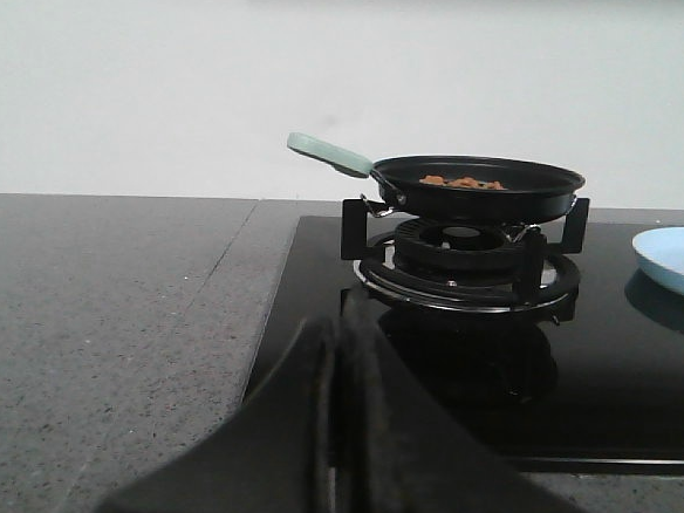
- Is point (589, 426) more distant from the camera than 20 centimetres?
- Yes
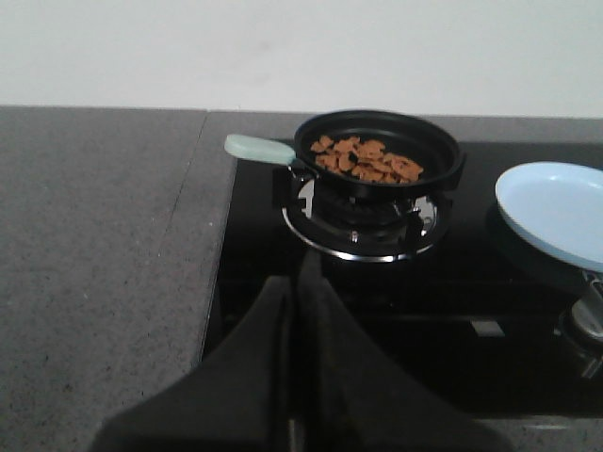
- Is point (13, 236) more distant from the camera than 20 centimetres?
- Yes
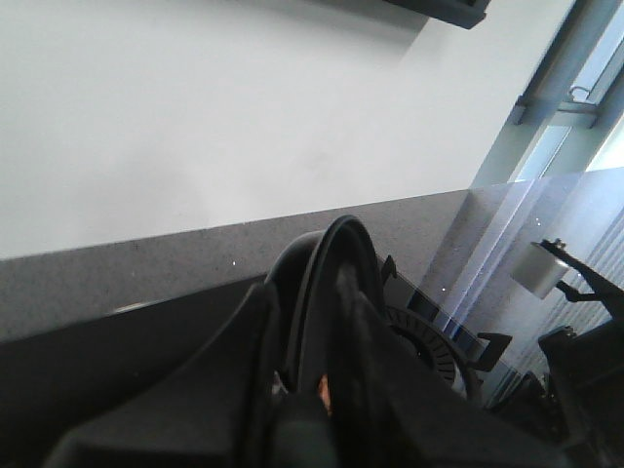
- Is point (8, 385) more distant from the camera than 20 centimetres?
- Yes
